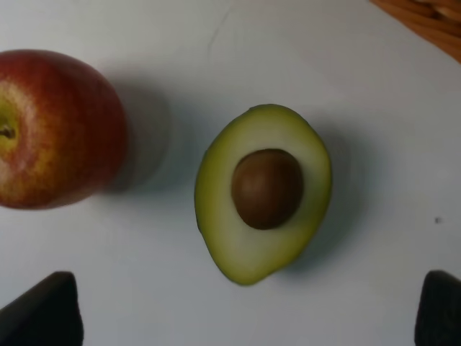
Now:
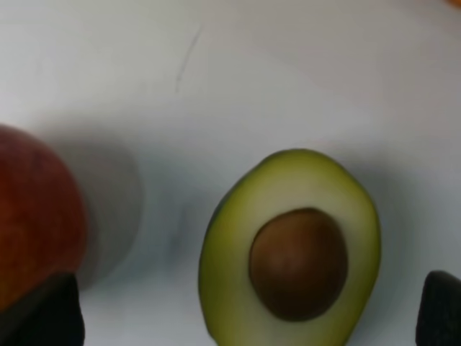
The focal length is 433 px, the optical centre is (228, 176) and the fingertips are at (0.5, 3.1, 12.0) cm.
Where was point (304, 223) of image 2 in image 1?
[271, 159]
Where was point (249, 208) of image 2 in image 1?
[235, 143]
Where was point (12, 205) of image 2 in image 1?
[78, 110]
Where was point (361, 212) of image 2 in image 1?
[318, 157]
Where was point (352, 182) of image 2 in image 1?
[313, 135]
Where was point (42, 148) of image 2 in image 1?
[103, 80]
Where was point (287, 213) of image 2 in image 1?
[262, 151]
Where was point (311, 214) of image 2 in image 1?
[278, 153]
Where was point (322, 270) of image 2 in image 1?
[279, 193]
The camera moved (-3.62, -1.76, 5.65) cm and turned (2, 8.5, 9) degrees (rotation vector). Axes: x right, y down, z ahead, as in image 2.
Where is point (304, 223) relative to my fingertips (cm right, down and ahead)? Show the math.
Same point in image 1: (271, 159)
Lens distortion: small
Without the rotation = (271, 159) rotated by (-2, -8.5, -9) degrees = (205, 173)
Parallax in x = 205 - 304 = -99 px
Pixels from centre = 205 - 228 = -23 px
Depth = (focal length × move right - pixels from centre × move ahead) / parallax = (433 × (-3.62) - (-23) × 5.65) / (-99) = (-1567.46 - (-129.95)) / (-99) = -1437.51 / (-99) = 14.5 cm
Right of the camera = (x - centre x) × depth / focal length = (304 - 228) × 14.5 / 433 = 2.5 cm
Down from the camera = (y - centre y) × depth / focal length = (223 - 176) × 14.5 / 433 = 1.6 cm
Offset = (right, down, depth) - fingertips = (2.5, 1.6, 14.5) - (0.5, 3.1, 12.0) = (2.0, -1.5, 2.5) cm
Between the fingers? no
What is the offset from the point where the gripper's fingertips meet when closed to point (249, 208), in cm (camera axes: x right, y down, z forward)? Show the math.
Same point in image 1: (235, 143)
Lens distortion: small
Without the rotation = (235, 143) rotated by (-2, -8.5, -9) degrees = (167, 162)
Parallax in x = 167 - 249 = -82 px
Pixels from centre = 167 - 228 = -61 px
Depth = (focal length × move right - pixels from centre × move ahead) / parallax = (433 × (-3.62) - (-61) × 5.65) / (-82) = (-1567.46 - (-344.65)) / (-82) = -1222.81 / (-82) = 14.9 cm
Right of the camera = (x - centre x) × depth / focal length = (249 - 228) × 14.9 / 433 = 0.7 cm
Down from the camera = (y - centre y) × depth / focal length = (208 - 176) × 14.9 / 433 = 1.1 cm
Offset = (right, down, depth) - fingertips = (0.7, 1.1, 14.9) - (0.5, 3.1, 12.0) = (0.2, -2.0, 2.9) cm
Between the fingers? no
